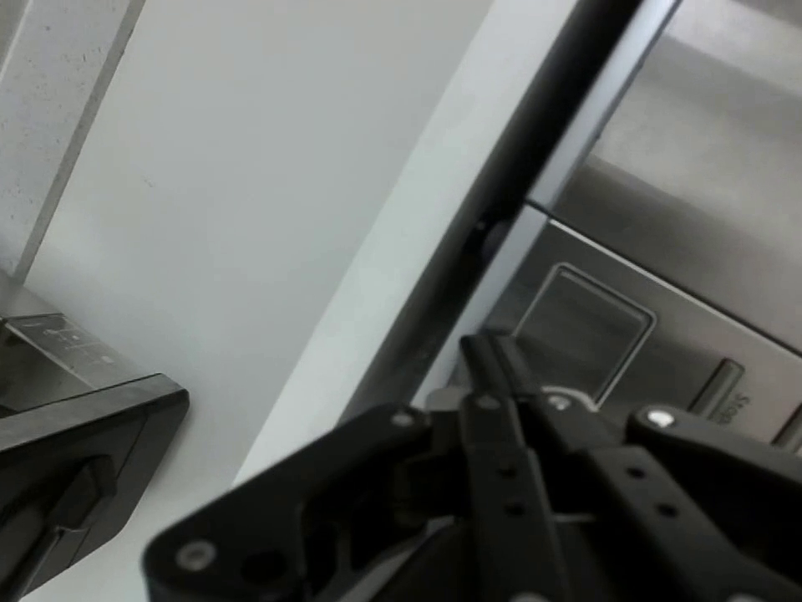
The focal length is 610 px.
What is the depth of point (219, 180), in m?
0.57
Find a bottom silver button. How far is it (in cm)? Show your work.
Position in the image: (581, 329)
Edge pixels: (531, 305), (626, 366)
Size in the image = √((626 − 531)² + (366 − 305)²) = 113 px
Real size ≈ 3.1 cm
Distance = focal length × real size ÷ size in the image = 610 × 3.1 ÷ 113 = 16.7 cm
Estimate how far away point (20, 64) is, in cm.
59.9
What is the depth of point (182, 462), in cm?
60.6
